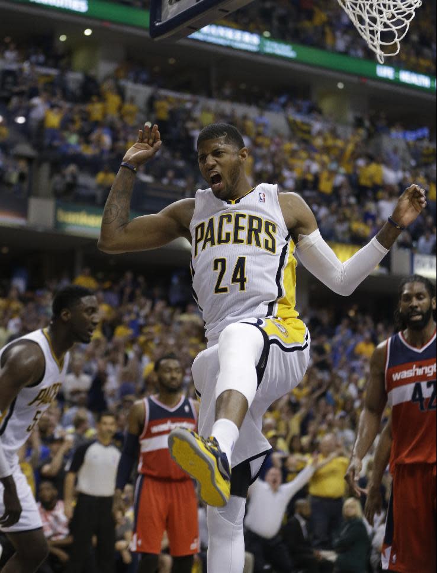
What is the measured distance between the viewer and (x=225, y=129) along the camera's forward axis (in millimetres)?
4230

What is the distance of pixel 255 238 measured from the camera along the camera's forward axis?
4113 millimetres

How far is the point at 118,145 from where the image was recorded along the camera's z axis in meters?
17.9

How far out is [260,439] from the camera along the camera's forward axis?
399 centimetres

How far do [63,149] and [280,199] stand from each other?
13448 mm

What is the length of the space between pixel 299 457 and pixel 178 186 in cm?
956

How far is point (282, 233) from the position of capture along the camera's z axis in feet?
13.9

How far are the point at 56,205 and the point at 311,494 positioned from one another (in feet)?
32.1

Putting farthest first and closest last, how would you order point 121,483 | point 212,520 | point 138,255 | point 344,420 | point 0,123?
point 138,255
point 0,123
point 344,420
point 121,483
point 212,520

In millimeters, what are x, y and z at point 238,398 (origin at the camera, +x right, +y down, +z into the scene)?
(85, 476, 3516)

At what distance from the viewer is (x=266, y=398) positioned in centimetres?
396

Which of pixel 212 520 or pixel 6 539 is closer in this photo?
pixel 212 520

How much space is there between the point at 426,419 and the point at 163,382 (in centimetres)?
306

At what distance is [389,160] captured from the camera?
72.3ft

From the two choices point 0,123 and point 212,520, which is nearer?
point 212,520

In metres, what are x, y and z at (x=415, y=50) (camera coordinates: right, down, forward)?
(5.93, -7.08, 24.75)

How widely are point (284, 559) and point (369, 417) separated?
375cm

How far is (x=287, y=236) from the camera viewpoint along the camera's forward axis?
14.1 ft

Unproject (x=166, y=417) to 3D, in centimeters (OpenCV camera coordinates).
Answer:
(-46, 118, 739)

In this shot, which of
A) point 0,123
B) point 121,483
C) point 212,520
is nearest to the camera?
point 212,520

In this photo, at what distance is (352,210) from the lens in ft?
65.5

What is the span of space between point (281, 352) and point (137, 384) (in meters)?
8.93

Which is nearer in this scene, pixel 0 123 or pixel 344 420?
pixel 344 420
